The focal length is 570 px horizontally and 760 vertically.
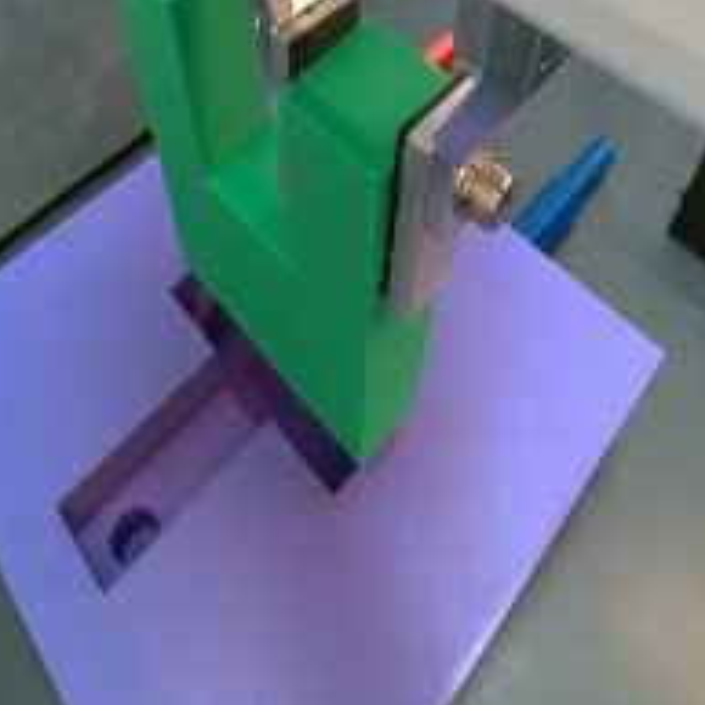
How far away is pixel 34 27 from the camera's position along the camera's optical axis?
329 millimetres

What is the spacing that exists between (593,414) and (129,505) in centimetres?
18.6

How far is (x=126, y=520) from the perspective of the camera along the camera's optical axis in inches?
8.89

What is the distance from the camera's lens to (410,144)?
11.4cm

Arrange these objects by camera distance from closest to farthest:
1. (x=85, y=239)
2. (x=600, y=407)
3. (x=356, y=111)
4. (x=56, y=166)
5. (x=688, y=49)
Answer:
(x=688, y=49) → (x=356, y=111) → (x=600, y=407) → (x=85, y=239) → (x=56, y=166)

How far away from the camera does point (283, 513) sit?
205 mm

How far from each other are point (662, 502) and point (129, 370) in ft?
0.797

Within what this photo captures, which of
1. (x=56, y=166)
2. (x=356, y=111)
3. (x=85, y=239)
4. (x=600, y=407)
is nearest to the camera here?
(x=356, y=111)

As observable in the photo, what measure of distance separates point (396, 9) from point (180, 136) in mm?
330

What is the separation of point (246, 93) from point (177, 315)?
93mm

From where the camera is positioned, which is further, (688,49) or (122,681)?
(122,681)

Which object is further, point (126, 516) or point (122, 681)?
point (126, 516)

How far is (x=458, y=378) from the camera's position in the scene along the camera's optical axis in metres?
0.234

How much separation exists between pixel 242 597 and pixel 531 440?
11.5 cm

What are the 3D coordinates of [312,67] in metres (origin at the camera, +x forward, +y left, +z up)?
(0.131, 0.009, 0.049)

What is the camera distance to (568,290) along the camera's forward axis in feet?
0.837

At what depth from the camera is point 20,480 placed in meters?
0.206

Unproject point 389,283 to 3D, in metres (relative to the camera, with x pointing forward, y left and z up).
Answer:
(0.139, -0.009, 0.013)

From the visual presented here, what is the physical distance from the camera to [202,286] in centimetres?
26.6

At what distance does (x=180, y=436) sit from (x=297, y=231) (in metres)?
0.120

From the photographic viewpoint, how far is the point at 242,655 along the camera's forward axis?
183mm

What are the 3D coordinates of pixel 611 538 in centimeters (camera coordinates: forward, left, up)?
(26.2, -11.6, -6.3)

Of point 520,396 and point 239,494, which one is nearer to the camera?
point 239,494
